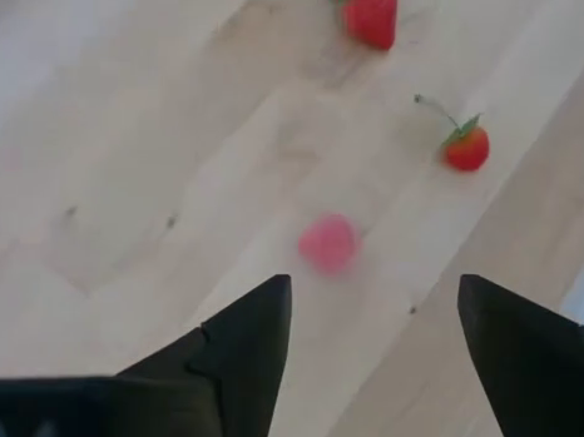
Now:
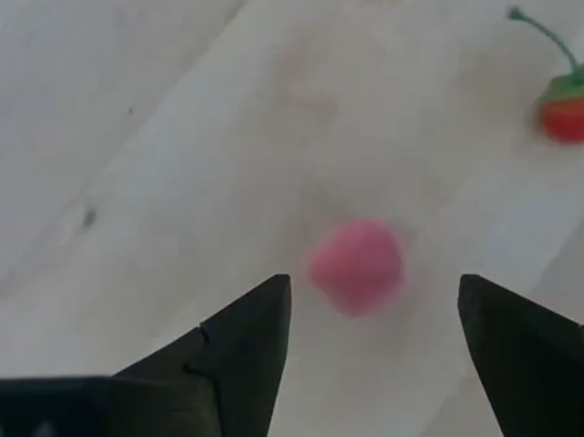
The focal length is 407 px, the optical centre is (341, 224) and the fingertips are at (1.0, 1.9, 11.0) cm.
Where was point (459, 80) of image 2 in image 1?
[388, 137]
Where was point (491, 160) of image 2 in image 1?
[413, 183]
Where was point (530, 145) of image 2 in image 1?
[437, 174]
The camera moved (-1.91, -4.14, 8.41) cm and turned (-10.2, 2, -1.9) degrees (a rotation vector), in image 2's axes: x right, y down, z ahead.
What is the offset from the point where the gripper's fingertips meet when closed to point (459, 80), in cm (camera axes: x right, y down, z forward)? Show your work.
Same point in image 1: (388, 137)
Lens distortion: small
With the camera's turn undone = (388, 137) rotated by (10.2, -2, 1.9) degrees = (380, 59)
Disparity in x = 380 - 459 = -79 px
Pixels from centre = 380 - 341 = 39 px
Depth = (focal length * move right - pixels from centre * move ahead) / disparity = (407 * (-1.91) - 39 * 8.41) / (-79) = (-777.37 - 327.99) / (-79) = -1105.36 / (-79) = 14.0 cm
Right of the camera = (x - centre x) * depth / focal length = (459 - 341) * 14.0 / 407 = 4.1 cm
Down from the camera = (y - centre y) * depth / focal length = (80 - 224) * 14.0 / 407 = -5.0 cm
Offset = (right, down, depth) - fingertips = (4.1, -5.0, 14.0) - (1.0, 1.9, 11.0) = (3.1, -6.9, 3.0) cm
Between the fingers? no
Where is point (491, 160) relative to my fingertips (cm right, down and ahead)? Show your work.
Same point in image 1: (413, 183)
Lens distortion: small
With the camera's turn undone = (413, 183) rotated by (10.2, -2, 1.9) degrees = (403, 110)
Disparity in x = 403 - 491 = -88 px
Pixels from centre = 403 - 341 = 62 px
Depth = (focal length * move right - pixels from centre * move ahead) / disparity = (407 * (-1.91) - 62 * 8.41) / (-88) = (-777.37 - 521.42) / (-88) = -1298.79 / (-88) = 14.8 cm
Right of the camera = (x - centre x) * depth / focal length = (491 - 341) * 14.8 / 407 = 5.5 cm
Down from the camera = (y - centre y) * depth / focal length = (160 - 224) * 14.8 / 407 = -2.3 cm
Offset = (right, down, depth) - fingertips = (5.5, -2.3, 14.8) - (1.0, 1.9, 11.0) = (4.5, -4.2, 3.8) cm
Between the fingers? no
